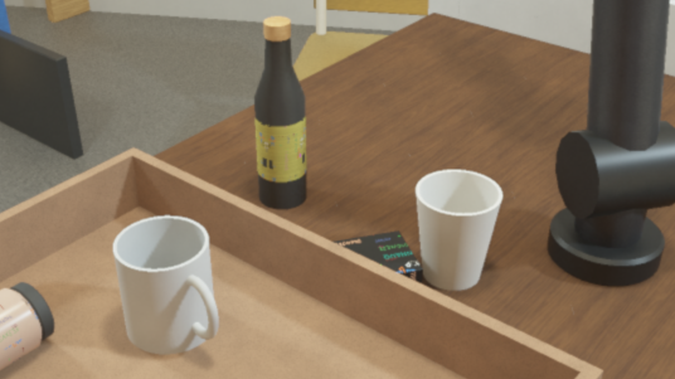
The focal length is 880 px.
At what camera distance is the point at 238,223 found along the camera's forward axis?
965 millimetres

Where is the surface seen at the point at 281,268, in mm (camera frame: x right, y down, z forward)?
(-60, 86, 949)

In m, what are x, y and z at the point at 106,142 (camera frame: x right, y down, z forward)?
(-0.756, -0.153, 2.870)

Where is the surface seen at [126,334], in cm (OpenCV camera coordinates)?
(-21.3, 14.6, 88.3)

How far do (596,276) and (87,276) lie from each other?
1.807ft

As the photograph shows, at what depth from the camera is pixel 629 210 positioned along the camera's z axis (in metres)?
0.935

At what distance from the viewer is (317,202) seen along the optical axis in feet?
3.605

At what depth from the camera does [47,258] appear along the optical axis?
3.248 feet

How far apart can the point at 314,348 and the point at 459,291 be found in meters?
0.180

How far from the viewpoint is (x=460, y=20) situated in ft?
5.286

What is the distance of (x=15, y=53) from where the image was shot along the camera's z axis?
2.724m

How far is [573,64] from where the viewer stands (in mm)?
1448

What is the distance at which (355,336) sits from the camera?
88.3 centimetres

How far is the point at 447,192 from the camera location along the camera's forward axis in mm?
967
